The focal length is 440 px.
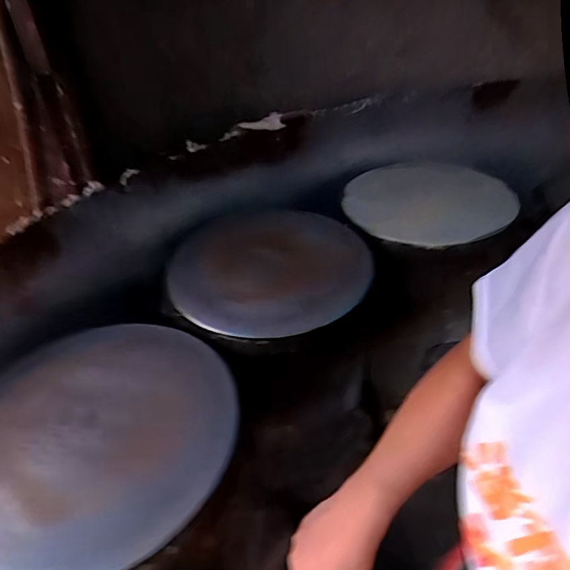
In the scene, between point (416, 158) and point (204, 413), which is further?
point (416, 158)

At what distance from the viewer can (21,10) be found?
0.77 meters

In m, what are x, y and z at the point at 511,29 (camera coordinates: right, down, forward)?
(0.616, -0.693, 1.191)

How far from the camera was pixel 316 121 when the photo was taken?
1085 millimetres

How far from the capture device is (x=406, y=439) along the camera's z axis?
1.331 ft

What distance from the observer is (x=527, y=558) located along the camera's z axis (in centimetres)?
26.7

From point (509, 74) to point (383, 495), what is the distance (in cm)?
126.1

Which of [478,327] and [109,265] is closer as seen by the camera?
[478,327]

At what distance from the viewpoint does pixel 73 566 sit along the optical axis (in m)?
0.44

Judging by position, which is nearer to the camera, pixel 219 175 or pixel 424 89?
pixel 219 175

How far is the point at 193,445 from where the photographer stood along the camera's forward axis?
0.55 m

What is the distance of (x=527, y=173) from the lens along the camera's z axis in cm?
124.6

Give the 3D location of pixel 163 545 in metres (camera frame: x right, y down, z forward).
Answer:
(-0.126, 0.271, 0.457)

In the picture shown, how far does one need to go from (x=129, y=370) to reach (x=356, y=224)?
0.55 metres

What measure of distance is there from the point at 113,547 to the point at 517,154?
51.97 inches

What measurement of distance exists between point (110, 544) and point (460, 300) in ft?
2.62

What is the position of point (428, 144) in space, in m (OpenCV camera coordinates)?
(0.404, -0.396, 1.235)

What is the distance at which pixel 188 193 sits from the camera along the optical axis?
0.96 m

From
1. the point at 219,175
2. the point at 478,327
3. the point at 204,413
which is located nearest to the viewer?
the point at 478,327

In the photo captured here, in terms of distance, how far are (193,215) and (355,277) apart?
406 millimetres

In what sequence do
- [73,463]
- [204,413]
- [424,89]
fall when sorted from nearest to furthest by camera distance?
[73,463] < [204,413] < [424,89]

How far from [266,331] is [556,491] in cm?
48.5

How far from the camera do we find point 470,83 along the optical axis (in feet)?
4.00
